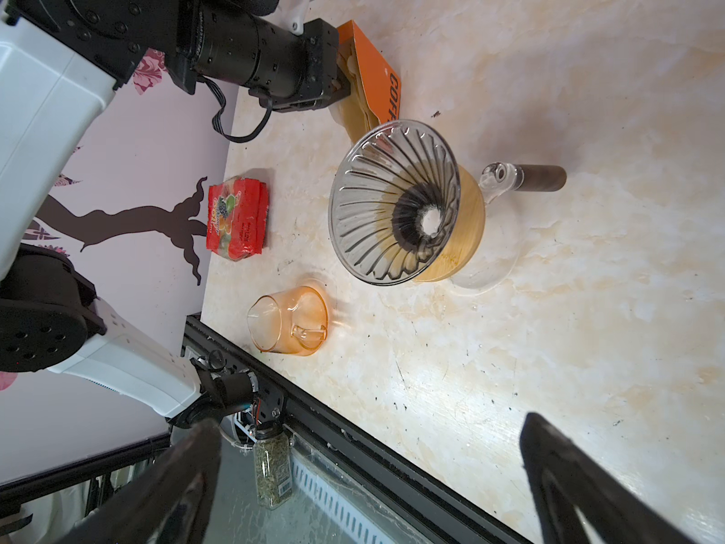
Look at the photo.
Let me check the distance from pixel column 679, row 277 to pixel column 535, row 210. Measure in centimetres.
Close to 12 centimetres.
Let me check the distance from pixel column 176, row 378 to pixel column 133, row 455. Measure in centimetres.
Close to 52 centimetres.
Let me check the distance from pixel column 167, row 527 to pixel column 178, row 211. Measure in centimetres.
Close to 77 centimetres.
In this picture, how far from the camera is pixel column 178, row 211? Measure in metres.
Looks like 0.73 metres.
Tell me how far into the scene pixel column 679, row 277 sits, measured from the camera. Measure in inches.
About 10 inches from the camera.
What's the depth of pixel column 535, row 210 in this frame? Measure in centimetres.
About 31 centimetres.
